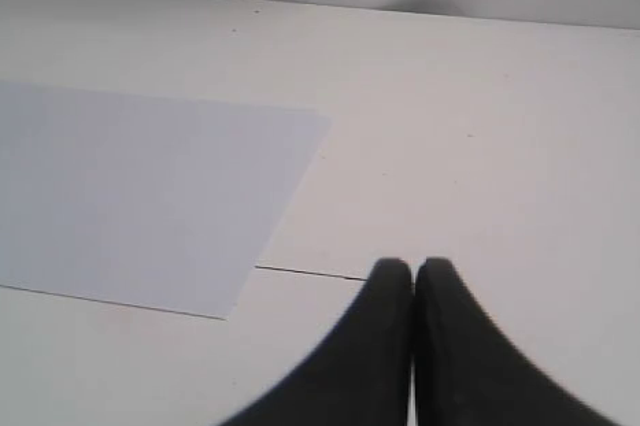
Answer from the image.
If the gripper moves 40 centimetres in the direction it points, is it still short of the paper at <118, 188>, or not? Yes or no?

no

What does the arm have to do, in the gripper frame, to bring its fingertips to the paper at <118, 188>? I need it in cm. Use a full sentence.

The fingertips will meet the paper at <118, 188> after a gripper-frame move of 18.0 centimetres left, 10.0 centimetres down and 30.1 centimetres forward.

